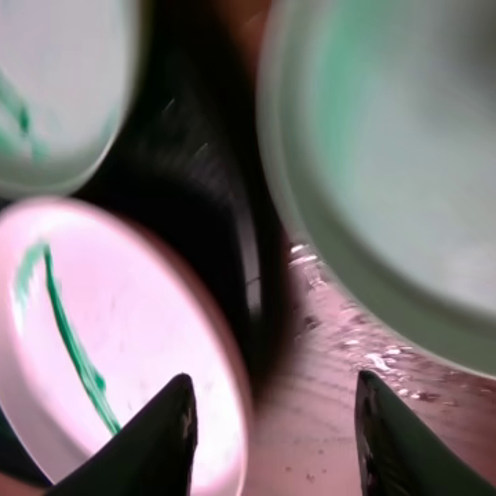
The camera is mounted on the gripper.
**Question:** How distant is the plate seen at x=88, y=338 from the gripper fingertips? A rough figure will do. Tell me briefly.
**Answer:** 19 cm away.

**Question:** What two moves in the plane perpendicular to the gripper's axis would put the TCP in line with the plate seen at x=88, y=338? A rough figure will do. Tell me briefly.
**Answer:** Move 10 cm to the left and 8 cm down.

